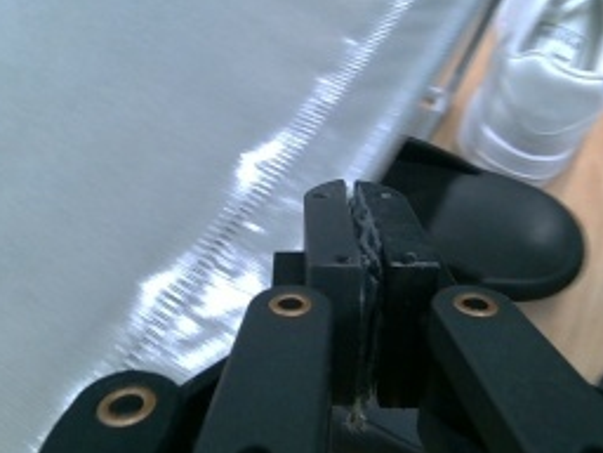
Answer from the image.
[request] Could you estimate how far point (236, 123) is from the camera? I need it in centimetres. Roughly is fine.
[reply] 15 centimetres
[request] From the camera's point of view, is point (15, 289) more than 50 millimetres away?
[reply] yep
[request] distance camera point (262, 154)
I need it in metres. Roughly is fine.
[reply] 0.15 metres
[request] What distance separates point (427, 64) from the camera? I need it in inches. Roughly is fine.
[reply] 6 inches
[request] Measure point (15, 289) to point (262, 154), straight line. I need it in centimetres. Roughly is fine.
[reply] 7 centimetres
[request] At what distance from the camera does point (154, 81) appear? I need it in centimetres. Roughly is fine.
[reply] 15 centimetres
